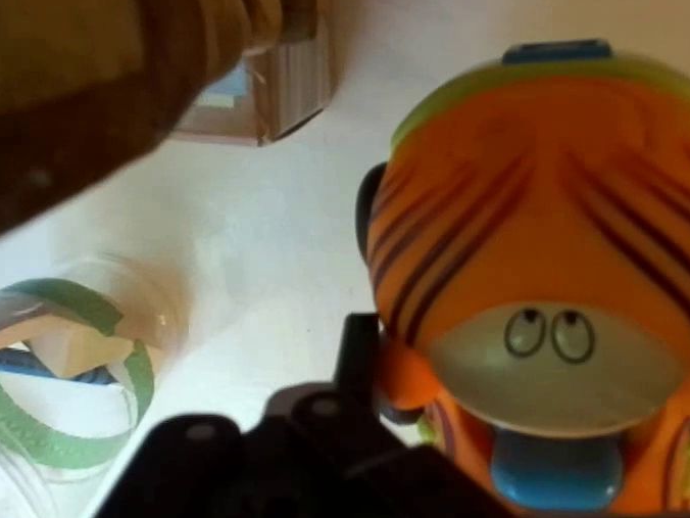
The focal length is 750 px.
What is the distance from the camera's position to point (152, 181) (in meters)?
0.258

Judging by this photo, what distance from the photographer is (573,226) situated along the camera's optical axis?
0.129 m

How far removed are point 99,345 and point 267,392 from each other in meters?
0.066

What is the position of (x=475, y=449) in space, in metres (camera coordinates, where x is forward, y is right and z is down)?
(0.163, 0.029, 0.042)

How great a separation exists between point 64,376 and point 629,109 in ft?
0.654

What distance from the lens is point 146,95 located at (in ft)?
0.304

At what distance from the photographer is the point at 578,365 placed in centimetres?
13.0

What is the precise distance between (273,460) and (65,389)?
18.1cm

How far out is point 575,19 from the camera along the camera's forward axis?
200mm

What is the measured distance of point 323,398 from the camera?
0.401 ft

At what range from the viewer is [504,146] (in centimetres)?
13.6

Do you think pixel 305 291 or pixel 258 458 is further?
pixel 305 291

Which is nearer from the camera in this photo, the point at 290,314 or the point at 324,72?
the point at 324,72

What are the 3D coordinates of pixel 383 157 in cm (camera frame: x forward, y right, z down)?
(23.2, 1.2, -3.1)

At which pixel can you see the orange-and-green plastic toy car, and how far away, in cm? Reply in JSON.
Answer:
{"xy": [557, 223], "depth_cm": 13.0}

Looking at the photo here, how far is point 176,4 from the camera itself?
9.8cm

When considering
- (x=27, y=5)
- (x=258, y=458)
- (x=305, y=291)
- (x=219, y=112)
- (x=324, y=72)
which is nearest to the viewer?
(x=27, y=5)

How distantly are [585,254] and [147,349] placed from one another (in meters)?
0.165
